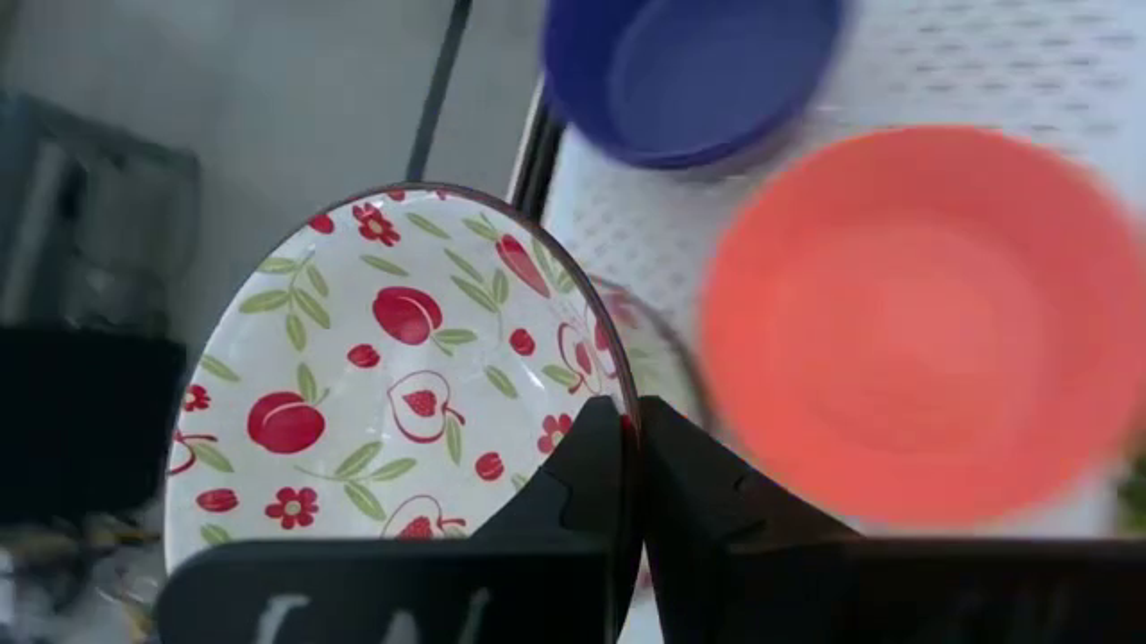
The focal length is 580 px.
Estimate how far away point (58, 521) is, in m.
1.800
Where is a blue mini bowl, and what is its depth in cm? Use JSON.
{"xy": [683, 77], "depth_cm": 26.7}
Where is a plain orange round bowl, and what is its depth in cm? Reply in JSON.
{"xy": [924, 312], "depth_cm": 21.1}
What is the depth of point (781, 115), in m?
0.209
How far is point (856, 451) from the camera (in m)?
0.203
